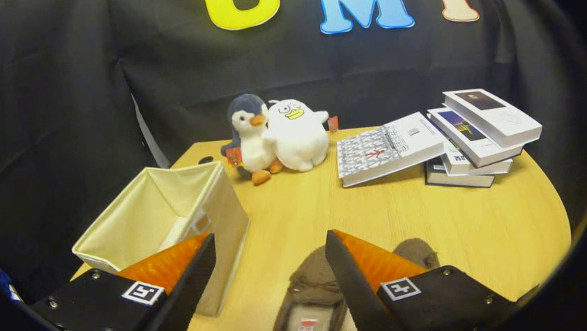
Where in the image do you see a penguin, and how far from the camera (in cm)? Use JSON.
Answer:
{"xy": [250, 139], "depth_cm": 53.9}

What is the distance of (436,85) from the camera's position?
2.256 feet

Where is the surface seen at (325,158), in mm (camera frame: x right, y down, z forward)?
(86, -21, 599)

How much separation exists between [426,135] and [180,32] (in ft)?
3.024

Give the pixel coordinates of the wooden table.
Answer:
(479,234)

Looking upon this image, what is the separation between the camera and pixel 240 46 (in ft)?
2.325

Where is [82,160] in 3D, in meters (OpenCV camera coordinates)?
(-0.810, 0.002, 0.607)

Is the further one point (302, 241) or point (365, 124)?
point (365, 124)

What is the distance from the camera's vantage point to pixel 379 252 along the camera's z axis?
0.382 ft

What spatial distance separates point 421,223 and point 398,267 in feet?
1.062

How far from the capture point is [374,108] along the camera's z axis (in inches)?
31.19

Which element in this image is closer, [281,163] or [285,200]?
[285,200]

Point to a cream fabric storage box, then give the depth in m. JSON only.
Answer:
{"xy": [165, 214], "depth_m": 0.443}

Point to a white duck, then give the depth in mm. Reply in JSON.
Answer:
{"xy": [296, 134], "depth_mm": 531}

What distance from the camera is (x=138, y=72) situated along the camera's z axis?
2.527 ft

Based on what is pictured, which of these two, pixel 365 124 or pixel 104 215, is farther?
pixel 365 124

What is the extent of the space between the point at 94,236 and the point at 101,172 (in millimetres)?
632

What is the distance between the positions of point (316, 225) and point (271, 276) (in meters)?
0.139

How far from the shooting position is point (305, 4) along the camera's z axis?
59.5 cm

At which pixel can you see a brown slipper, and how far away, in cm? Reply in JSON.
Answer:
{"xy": [309, 305], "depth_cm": 27.8}

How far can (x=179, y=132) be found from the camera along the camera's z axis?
0.954 m

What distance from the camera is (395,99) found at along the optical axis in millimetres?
757
